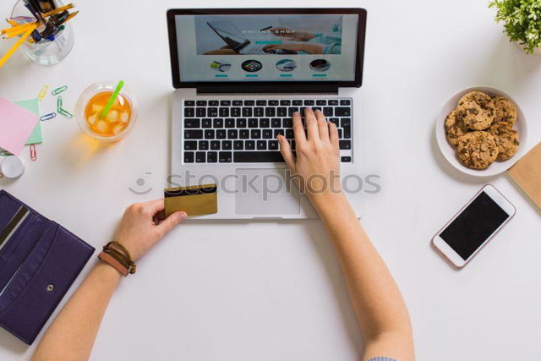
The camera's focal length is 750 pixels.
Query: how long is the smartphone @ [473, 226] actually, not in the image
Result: 13.3 cm
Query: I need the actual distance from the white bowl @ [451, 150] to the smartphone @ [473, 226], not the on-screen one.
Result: 12.4 cm
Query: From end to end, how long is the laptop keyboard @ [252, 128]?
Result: 27.0 cm
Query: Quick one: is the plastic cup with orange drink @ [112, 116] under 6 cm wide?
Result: No
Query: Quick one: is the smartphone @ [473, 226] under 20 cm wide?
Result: Yes
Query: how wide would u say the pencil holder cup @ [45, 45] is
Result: 8.8 cm
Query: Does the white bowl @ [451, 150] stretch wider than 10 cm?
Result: Yes
